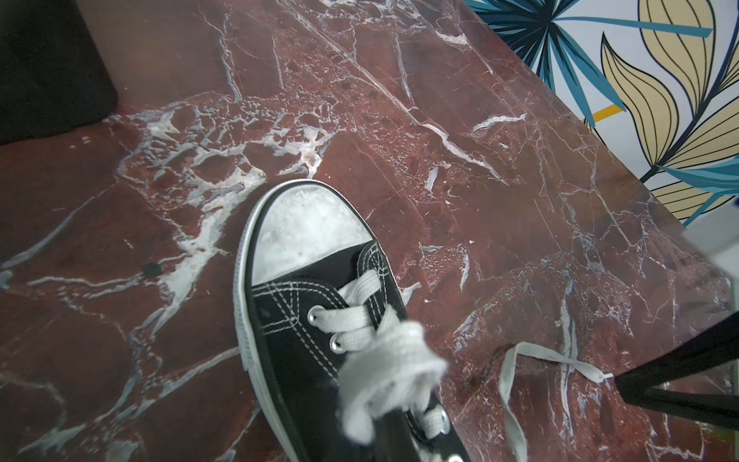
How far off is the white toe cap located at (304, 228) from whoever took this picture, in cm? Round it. It's about 14cm away.
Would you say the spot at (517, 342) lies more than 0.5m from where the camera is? no
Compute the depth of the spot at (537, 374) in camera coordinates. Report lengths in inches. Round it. Its depth is about 8in.
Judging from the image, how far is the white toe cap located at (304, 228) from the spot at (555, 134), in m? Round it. Estimated: 0.41m.
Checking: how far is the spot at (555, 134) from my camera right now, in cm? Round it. I'd say 38cm.
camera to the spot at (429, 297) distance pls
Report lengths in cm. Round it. Approximately 20cm.
